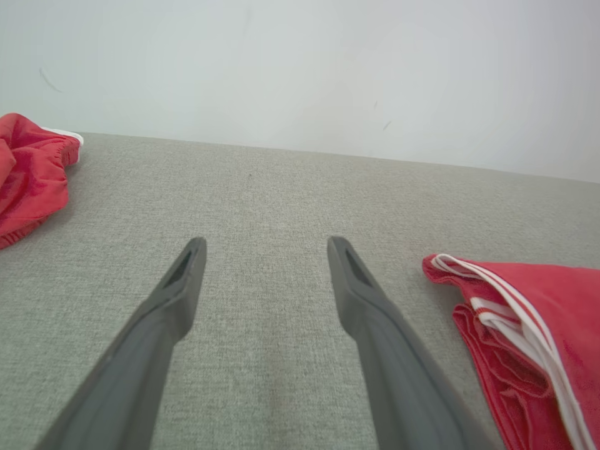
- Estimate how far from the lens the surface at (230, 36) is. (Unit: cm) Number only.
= 42.5
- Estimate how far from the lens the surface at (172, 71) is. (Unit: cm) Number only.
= 43.7
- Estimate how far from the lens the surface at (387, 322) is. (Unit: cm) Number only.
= 7.5
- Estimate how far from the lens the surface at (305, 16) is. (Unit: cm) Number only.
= 42.9
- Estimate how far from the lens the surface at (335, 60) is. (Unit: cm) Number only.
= 47.2
